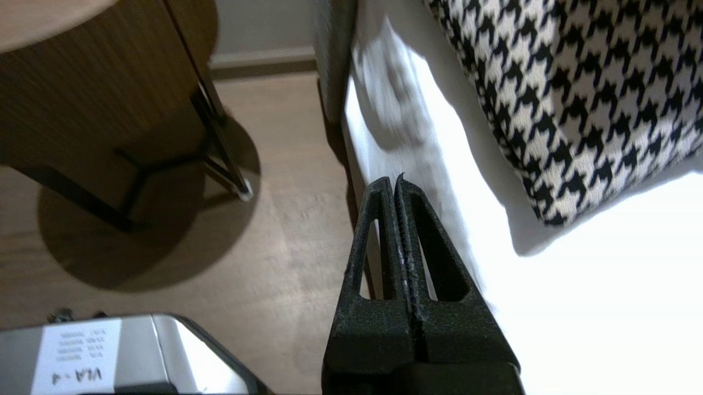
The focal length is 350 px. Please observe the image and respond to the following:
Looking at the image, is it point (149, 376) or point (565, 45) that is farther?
point (149, 376)

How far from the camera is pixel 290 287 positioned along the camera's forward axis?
30.64 inches

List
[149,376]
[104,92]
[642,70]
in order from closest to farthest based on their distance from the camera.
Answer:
[642,70] < [104,92] < [149,376]

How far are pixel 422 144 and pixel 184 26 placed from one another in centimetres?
30.2

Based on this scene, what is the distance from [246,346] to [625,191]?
702 millimetres

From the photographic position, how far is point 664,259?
253mm

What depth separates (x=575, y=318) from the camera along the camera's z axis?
0.860ft

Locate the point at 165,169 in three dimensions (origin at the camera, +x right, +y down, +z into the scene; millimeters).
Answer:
(-450, -70, 836)

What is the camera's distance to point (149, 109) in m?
0.412

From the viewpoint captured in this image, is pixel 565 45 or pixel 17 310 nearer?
pixel 565 45

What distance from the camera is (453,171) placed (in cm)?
30.2

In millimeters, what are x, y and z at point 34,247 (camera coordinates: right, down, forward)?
(-710, 106, 775)

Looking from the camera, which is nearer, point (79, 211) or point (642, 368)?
point (642, 368)

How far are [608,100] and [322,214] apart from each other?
683 millimetres

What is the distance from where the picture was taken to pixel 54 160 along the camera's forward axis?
38.9 centimetres

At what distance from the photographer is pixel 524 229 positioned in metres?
0.277

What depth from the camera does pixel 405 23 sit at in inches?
14.03

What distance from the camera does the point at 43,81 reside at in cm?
30.9

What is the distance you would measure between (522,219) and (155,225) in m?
0.801

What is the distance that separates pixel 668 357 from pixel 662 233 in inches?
3.48

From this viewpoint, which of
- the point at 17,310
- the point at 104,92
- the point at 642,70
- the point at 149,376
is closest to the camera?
the point at 642,70

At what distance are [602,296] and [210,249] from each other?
74.5 centimetres

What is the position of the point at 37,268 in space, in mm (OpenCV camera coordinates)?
(-688, 150, 758)
